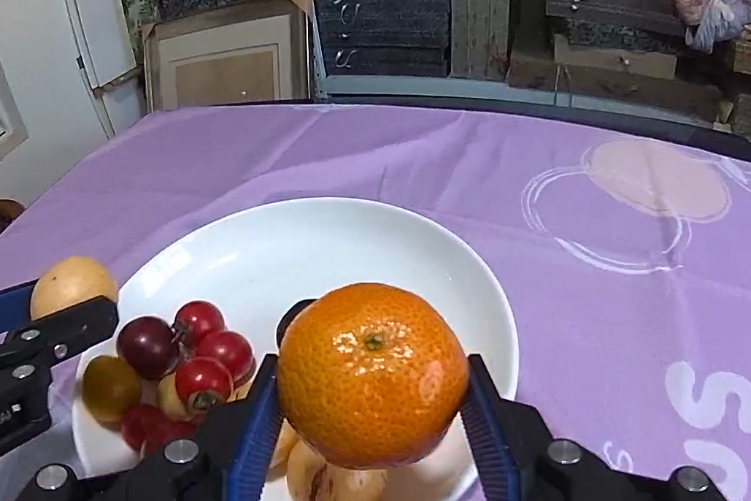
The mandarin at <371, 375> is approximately 0.047 m in width.
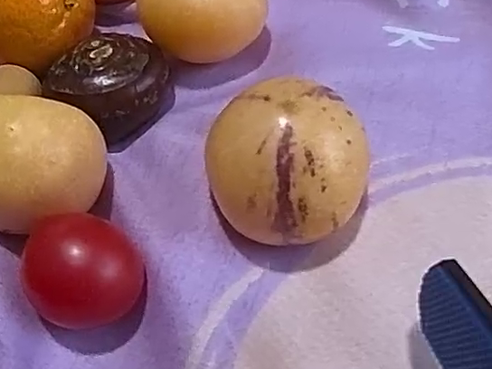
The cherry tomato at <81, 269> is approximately 0.033 m in width.
